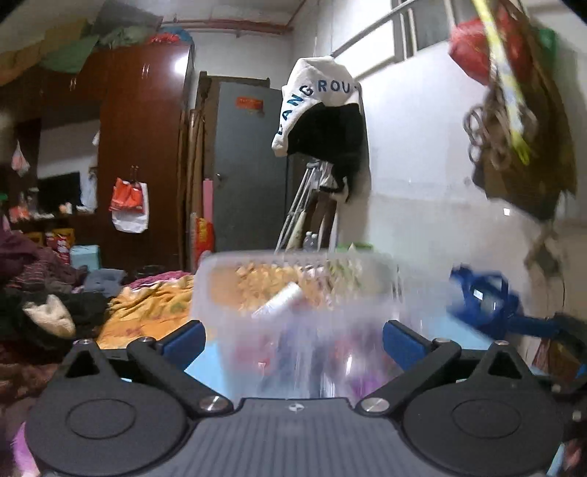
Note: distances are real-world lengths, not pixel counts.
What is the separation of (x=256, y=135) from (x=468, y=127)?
2322mm

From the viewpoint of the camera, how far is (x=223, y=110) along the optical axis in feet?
7.722

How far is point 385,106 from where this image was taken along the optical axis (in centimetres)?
116.1

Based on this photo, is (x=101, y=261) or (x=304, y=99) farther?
(x=101, y=261)

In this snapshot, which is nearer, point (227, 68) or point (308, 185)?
point (308, 185)

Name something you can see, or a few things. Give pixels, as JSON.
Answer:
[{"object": "clear plastic storage box", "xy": [294, 294]}, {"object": "light blue table", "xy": [206, 354]}]

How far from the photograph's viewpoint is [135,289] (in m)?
1.111

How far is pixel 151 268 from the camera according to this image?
2230mm

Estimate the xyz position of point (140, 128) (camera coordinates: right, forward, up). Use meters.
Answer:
(-1.323, 1.900, 1.147)

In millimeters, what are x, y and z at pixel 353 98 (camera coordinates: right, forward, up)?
(341, 1325, 912)

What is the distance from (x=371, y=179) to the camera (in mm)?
1350

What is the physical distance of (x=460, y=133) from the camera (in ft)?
2.511

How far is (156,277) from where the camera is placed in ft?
4.062

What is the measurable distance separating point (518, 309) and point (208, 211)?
8.555ft

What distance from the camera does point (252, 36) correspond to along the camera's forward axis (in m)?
2.349

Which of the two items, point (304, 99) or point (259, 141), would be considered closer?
point (304, 99)

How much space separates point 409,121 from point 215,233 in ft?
6.944

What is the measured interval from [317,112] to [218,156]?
5.011 ft
